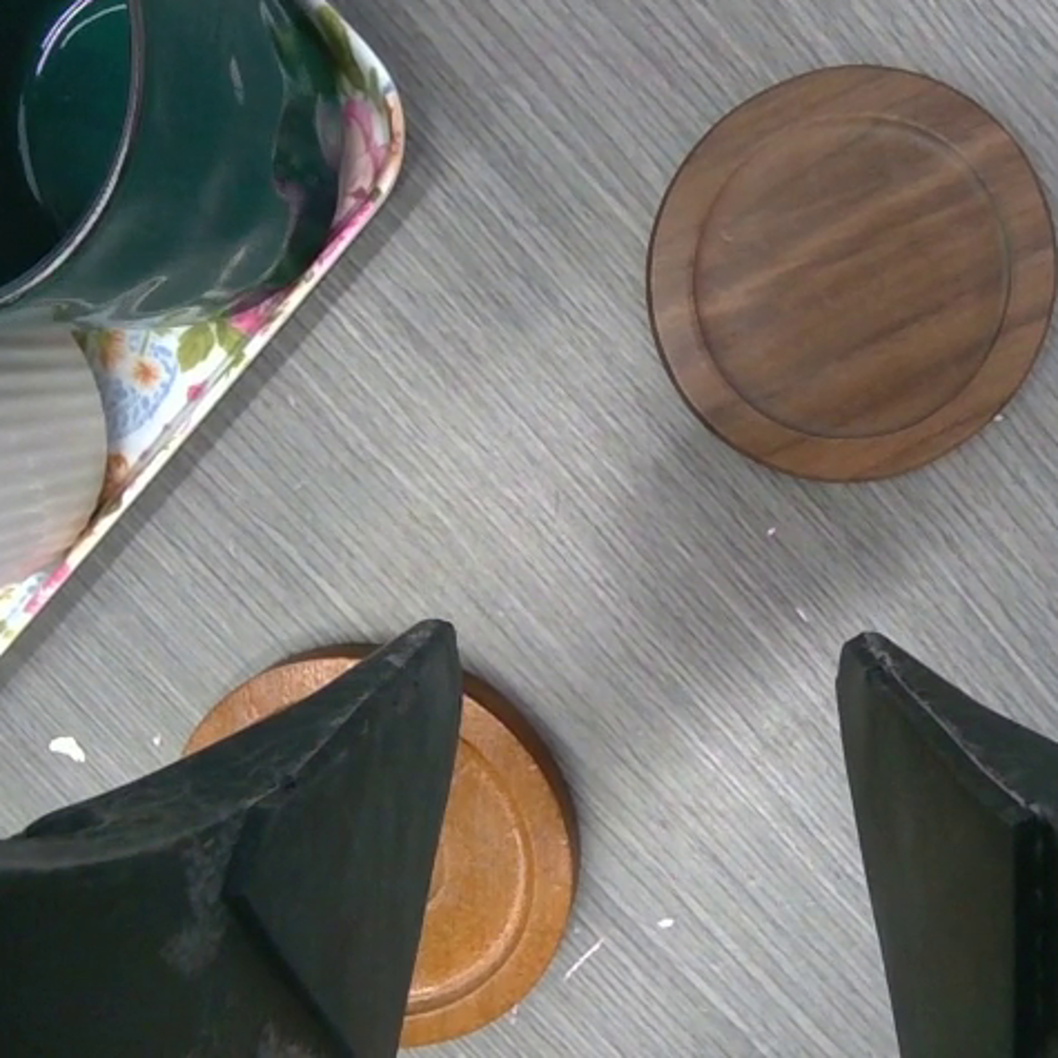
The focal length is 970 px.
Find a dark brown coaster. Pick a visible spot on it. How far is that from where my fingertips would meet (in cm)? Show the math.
Where the fingertips would meet: at (645, 652), depth ≈ 14.9 cm
Dark brown coaster: at (854, 266), depth ≈ 21.2 cm
Ahead = object depth − fingertip depth = 21.2 − 14.9 = 6.3 cm
Right of the fingertips ≈ 4.4 cm
Down from the fingertips ≈ -7.7 cm
Total distance = √(ahead² + right² + down²) = √(6.3² + 4.4² + (-7.7)²) = 10.9 cm
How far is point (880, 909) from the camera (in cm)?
12.2
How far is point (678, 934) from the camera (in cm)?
25.2
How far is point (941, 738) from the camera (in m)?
0.098
